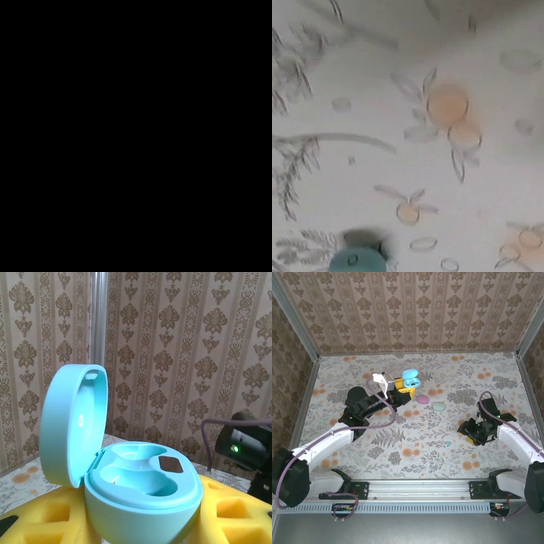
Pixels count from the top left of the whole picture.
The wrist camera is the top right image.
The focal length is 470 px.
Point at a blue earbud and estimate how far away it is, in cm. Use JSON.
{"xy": [357, 269], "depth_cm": 16.1}
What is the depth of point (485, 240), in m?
0.146
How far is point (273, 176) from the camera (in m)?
0.178
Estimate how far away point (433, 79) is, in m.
0.129
